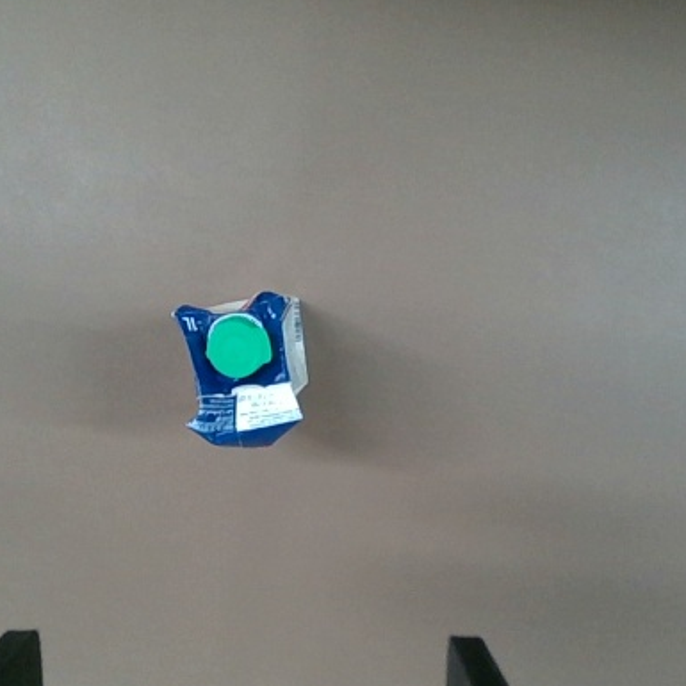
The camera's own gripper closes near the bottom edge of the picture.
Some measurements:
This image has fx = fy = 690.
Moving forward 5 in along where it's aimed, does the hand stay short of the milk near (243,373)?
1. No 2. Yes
2. Yes
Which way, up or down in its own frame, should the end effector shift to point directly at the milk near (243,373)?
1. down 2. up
2. up
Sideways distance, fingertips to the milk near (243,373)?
0.015 m left.
